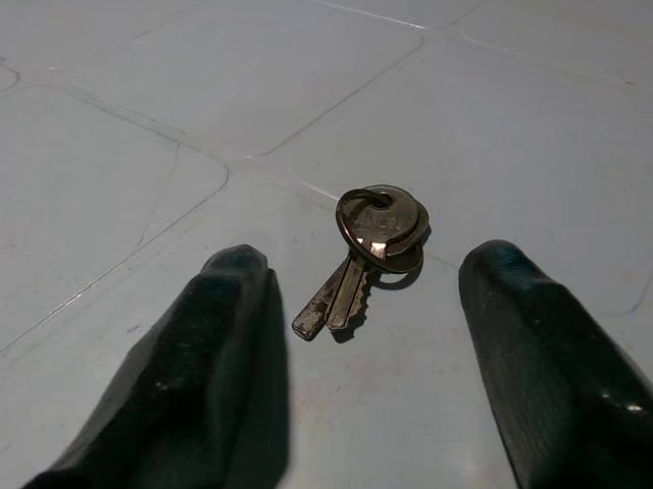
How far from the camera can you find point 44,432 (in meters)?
0.085

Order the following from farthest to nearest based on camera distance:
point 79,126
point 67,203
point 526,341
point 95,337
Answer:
point 79,126, point 67,203, point 95,337, point 526,341

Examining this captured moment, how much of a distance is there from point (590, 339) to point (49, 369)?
0.109 metres

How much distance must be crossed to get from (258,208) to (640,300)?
10.3cm

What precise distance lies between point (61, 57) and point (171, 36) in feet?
0.166

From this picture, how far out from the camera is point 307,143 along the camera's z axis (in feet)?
0.475

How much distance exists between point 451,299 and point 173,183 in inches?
3.61

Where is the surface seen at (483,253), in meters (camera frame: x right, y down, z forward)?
(0.039, 0.004, 0.102)

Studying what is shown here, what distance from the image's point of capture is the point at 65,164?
14.1 cm

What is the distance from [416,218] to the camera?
0.113 metres

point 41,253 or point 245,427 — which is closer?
point 245,427

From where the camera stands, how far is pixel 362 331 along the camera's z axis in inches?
3.79

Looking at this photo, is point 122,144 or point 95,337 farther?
point 122,144

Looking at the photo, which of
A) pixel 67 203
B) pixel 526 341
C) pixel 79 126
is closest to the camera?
pixel 526 341

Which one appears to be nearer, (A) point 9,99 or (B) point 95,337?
(B) point 95,337

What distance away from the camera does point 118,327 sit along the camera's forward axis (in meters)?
0.099

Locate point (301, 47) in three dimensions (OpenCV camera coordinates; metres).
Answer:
(-0.011, -0.089, 0.190)

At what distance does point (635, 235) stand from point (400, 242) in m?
0.066

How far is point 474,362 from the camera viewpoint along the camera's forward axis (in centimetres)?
9.6

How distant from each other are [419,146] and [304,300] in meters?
0.071

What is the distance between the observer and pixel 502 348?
8.2 cm

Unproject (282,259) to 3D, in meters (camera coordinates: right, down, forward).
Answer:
(-0.012, 0.006, 0.111)

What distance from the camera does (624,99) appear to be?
0.158 meters
